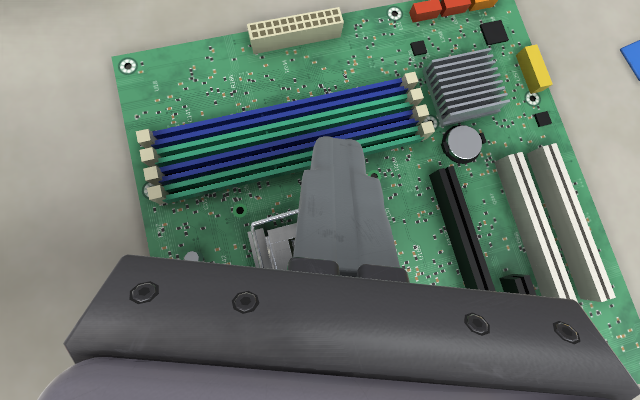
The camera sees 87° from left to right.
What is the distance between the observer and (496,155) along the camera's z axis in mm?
195

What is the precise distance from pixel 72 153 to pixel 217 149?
0.078 meters

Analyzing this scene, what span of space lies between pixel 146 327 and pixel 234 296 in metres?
0.015

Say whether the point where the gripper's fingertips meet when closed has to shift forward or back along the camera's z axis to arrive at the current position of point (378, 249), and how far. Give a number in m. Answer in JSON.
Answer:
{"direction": "back", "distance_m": 0.062}

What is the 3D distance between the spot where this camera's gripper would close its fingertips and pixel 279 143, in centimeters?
4.0

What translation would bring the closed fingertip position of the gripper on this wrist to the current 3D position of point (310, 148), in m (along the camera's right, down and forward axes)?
(-0.012, -0.012, 0.029)

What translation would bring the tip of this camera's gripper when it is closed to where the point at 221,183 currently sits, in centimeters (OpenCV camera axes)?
(-5.7, 0.7, 1.9)

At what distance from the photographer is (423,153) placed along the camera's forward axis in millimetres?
191

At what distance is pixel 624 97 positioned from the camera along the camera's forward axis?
0.213 m

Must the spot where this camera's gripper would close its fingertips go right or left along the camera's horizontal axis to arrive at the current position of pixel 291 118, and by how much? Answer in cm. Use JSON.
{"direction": "left", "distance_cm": 2.2}

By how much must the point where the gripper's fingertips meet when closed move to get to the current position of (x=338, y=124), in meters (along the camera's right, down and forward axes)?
(0.004, -0.026, 0.033)

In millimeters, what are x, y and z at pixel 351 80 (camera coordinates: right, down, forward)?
(18, -69, 195)

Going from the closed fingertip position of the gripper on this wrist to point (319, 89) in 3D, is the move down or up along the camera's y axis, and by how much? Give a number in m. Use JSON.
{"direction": "up", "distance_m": 0.048}

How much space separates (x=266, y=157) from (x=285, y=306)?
0.409 feet

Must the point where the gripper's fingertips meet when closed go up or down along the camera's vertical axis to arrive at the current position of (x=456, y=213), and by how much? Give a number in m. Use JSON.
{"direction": "down", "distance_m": 0.022}

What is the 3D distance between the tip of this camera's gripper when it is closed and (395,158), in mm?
52

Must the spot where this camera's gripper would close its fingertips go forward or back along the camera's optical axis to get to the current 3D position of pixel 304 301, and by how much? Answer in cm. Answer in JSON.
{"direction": "back", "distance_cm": 9.0}

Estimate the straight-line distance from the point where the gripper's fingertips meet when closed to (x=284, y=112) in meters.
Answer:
0.049

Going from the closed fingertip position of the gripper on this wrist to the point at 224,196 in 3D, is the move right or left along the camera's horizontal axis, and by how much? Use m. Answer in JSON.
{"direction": "left", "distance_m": 0.057}

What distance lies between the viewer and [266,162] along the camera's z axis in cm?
17.6
